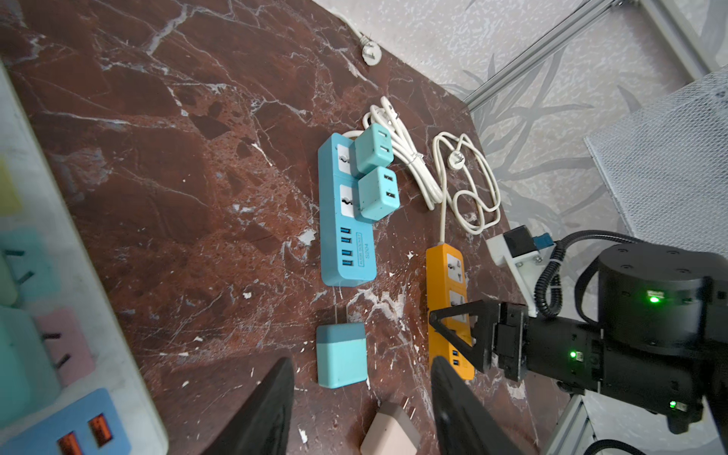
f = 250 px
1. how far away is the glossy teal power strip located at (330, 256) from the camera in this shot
25.2 cm.
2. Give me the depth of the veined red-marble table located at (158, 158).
20.2 cm.
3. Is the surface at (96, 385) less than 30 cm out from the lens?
Yes.
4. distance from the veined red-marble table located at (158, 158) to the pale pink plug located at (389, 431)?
28.9 cm.
